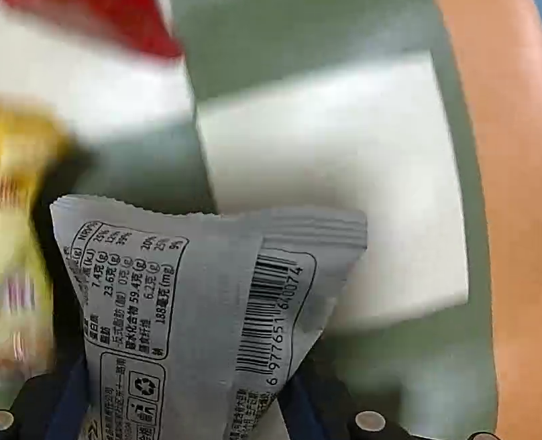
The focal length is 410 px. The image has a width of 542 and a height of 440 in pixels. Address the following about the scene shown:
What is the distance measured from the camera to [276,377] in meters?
0.09

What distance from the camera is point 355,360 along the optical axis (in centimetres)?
12.0

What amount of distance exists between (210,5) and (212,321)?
97 mm

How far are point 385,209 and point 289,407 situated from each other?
0.06 m

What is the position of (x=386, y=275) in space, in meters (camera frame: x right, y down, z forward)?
(0.035, 0.016, 0.120)

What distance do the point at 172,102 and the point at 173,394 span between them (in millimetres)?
84

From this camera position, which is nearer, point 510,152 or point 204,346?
point 204,346

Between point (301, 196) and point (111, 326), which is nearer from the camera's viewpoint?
point (111, 326)

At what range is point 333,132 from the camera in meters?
0.12

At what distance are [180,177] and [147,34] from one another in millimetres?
47

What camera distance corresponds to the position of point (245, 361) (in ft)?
0.29

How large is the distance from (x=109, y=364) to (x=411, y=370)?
0.09 meters

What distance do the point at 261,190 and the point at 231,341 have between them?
0.160 feet

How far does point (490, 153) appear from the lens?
0.12m

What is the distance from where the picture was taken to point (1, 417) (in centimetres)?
6.0

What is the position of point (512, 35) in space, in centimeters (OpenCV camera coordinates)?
(8.9, -6.4, 11.8)

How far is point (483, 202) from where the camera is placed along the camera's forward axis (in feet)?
0.39

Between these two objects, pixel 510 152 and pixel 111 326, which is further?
pixel 510 152

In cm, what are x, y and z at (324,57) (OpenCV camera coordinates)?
(1.8, -4.9, 12.0)

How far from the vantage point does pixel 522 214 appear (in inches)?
4.58

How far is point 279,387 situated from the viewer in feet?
0.29
